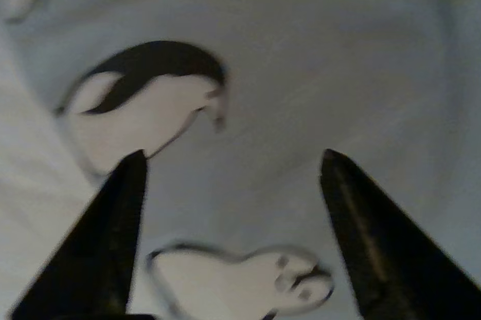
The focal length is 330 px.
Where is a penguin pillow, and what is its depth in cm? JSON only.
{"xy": [136, 101], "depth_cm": 18.0}
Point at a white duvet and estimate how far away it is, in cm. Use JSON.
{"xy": [385, 73], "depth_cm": 14.3}
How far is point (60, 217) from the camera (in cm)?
34.8
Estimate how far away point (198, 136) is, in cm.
17.0
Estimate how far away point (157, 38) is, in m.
0.164
